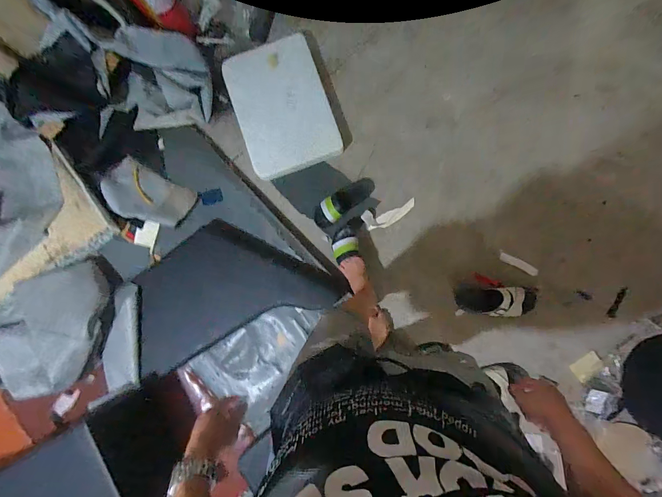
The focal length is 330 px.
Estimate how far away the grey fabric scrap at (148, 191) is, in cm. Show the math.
Opposite edges: (103, 174), (184, 219)
True span ~ 36.0 cm
Span in pixels = sqrt((184 - 103)**2 + (219 - 174)**2) = 93 px
Distance = focal length * true span / span in pixels = 330 * 36.0 / 93 = 127.7 cm
